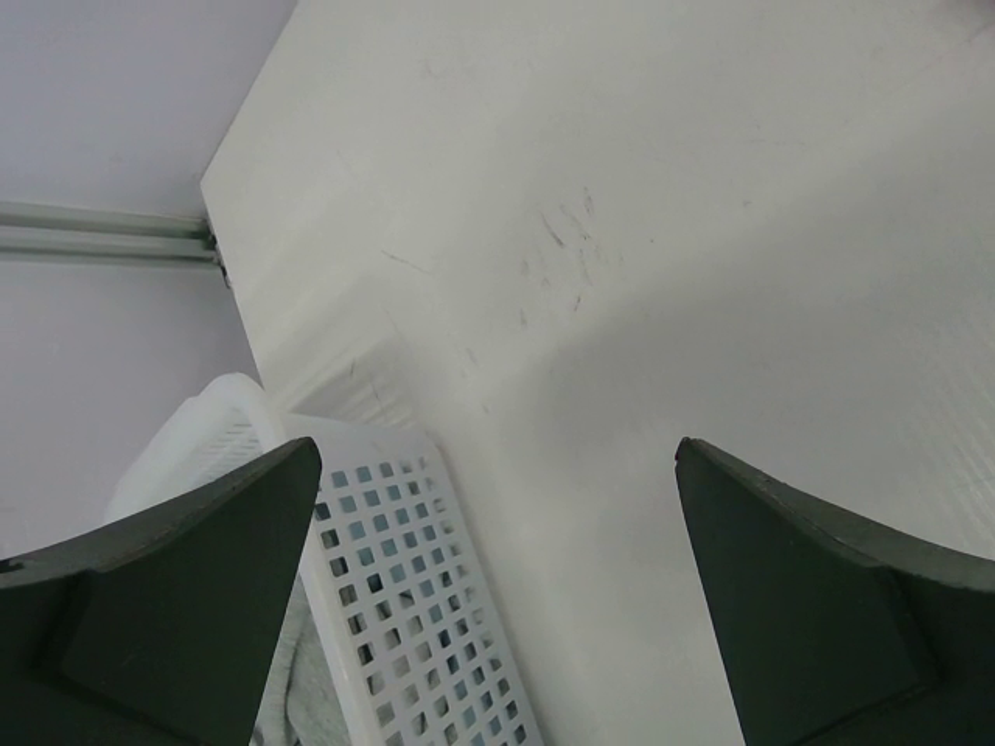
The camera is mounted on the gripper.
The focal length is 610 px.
Fingertips to the white lattice basket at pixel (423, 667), what's the distance in m? Tell me briefly. -> About 0.125 meters.
